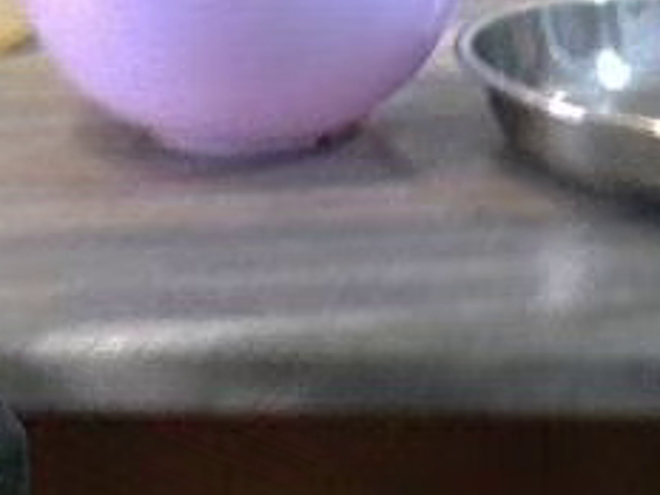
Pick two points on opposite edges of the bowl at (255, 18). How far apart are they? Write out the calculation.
Actual span ≈ 11.7 cm
Endpoints: (32, 24), (456, 13)
Span in the image = √((456 - 32)² + (24 - 13)²) = 424 px
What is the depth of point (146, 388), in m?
0.248
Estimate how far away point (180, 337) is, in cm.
25.4
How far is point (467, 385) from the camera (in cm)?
24.5
